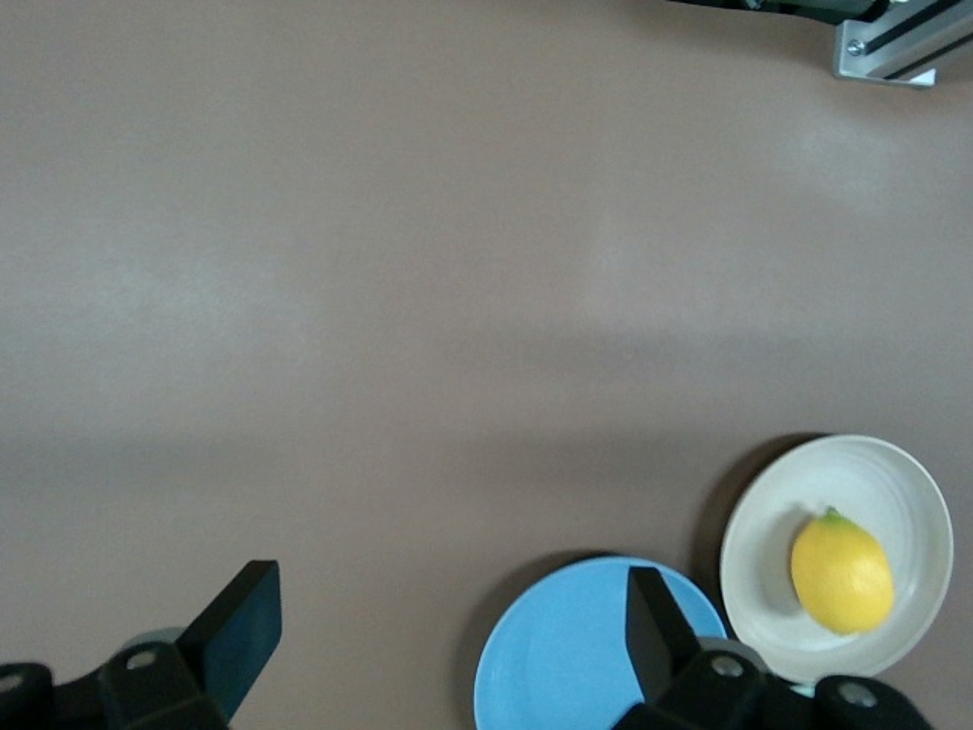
Q1. Estimate the left/right move needed to align the gripper with the plate located at column 856, row 475.
A1. 11.8 inches right

Q2. What's the distance from my viewpoint to the lemon located at column 839, row 563?
A2. 16.5 inches

Q3. If I wanted my jaws lined up with the lemon located at column 839, row 563, how far would I slide sideways?
A3. 10.2 inches right

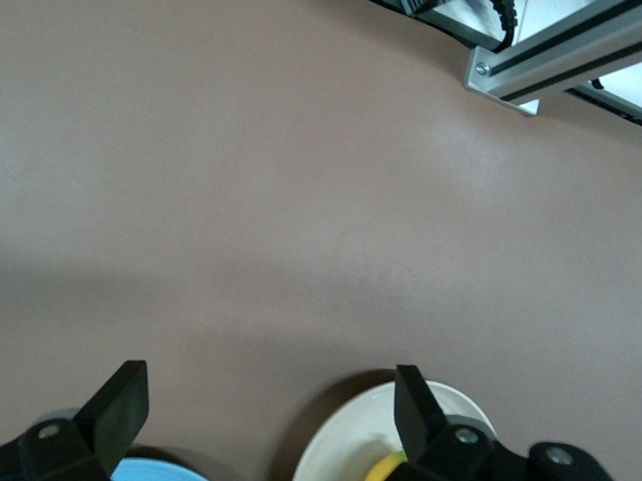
Q4. Estimate the left/right move needed to align the gripper with the plate located at column 358, row 434.
A4. 2.4 inches right

Q5. What's the distance from my viewpoint to the plate located at column 358, row 434?
A5. 13.7 inches

